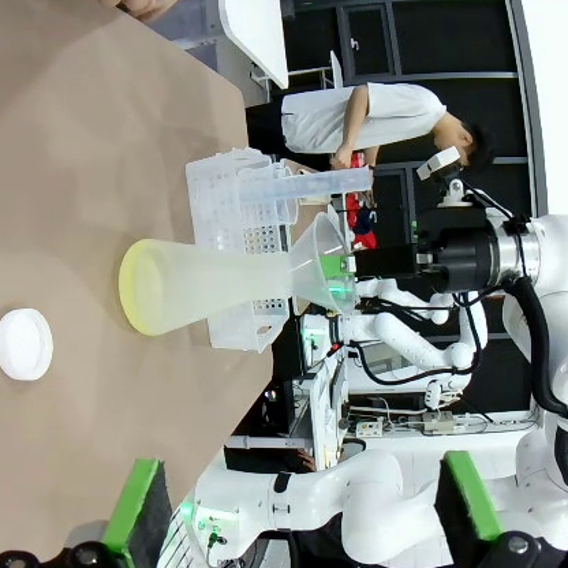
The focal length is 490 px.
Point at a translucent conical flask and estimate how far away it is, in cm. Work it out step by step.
Position in the image: (175, 286)
Endpoints: (119, 290), (341, 261)
Size in pixels = sqrt((341 - 119)^2 + (290 - 261)^2) = 224 px
Physical size: about 22.4 cm
Distance from the camera = focal length * physical size / size in pixels = 490 * 22.4 / 224 = 49.0 cm
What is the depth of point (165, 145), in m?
0.581
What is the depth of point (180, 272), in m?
0.476
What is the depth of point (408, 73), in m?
3.983
